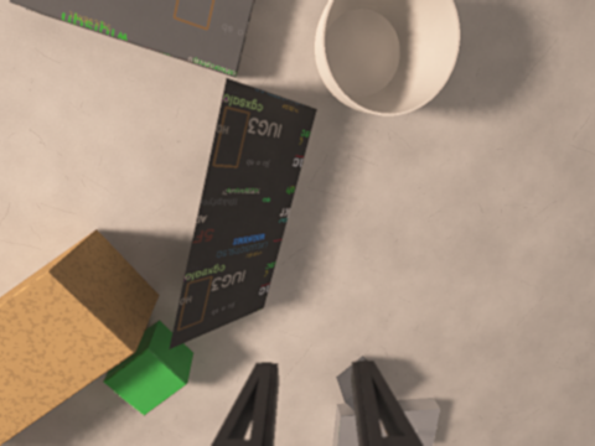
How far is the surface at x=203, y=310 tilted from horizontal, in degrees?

49

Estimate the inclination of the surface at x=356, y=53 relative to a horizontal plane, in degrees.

0

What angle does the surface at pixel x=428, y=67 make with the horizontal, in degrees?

83

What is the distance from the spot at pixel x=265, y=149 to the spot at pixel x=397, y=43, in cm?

12

